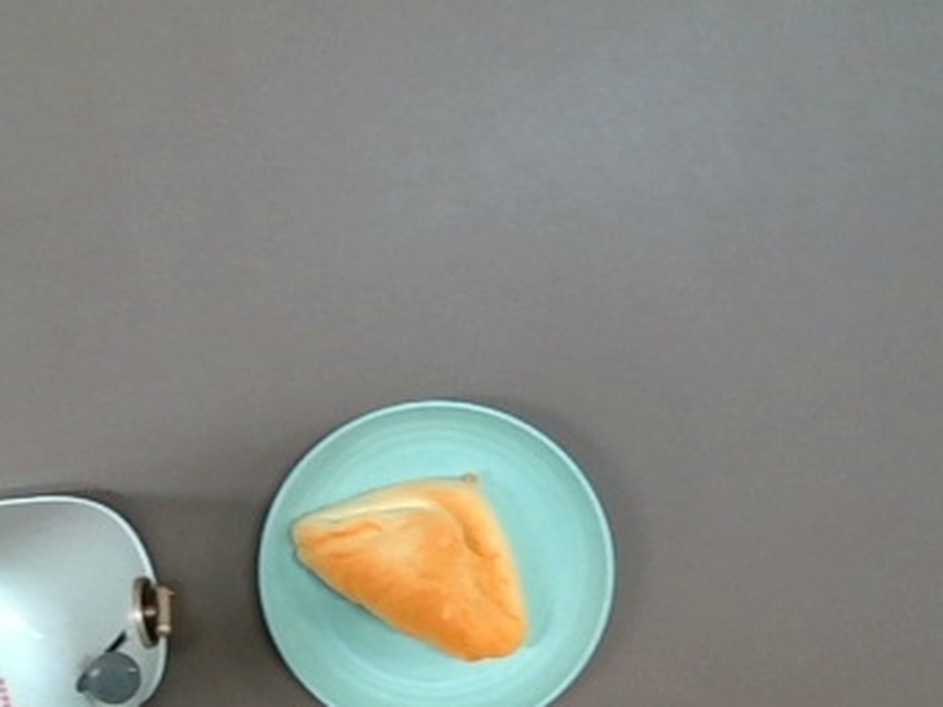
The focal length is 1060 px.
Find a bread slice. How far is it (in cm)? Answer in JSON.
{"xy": [415, 552], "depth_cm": 57.0}
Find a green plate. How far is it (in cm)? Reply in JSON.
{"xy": [385, 680], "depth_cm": 62.5}
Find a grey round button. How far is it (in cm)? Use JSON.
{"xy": [111, 680], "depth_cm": 47.5}
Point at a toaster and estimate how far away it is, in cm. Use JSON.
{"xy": [31, 604], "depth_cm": 46.9}
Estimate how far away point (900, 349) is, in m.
0.60
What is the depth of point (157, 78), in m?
0.57
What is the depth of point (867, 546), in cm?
62.2
